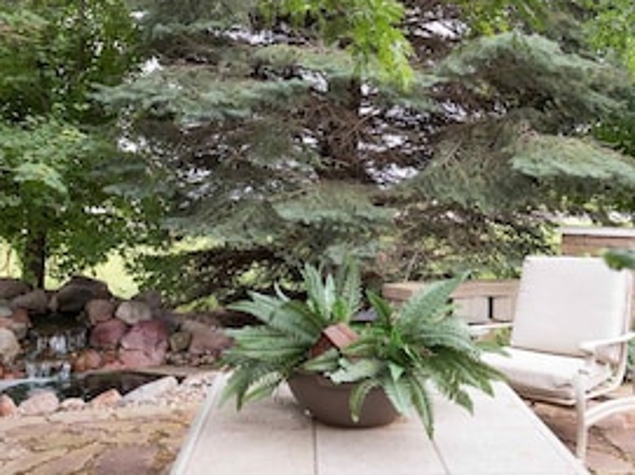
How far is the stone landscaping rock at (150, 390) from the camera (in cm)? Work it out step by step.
Endpoints: (123, 402), (178, 381)
Physical size ≈ 36.5 cm
Size in the image = √((178 - 123)² + (402 - 381)²) = 59 px
Focal length ≈ 760 px
Depth = focal length × physical size / size in the image = 760 × 36.5 / 59 = 470.2 cm
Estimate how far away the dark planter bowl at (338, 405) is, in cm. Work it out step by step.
Endpoints: (288, 387), (400, 414)
Physical size ≈ 37.7 cm
Size in the image = √((400 - 288)² + (414 - 387)²) = 115 px
Depth = focal length × physical size / size in the image = 760 × 37.7 / 115 = 249.1 cm
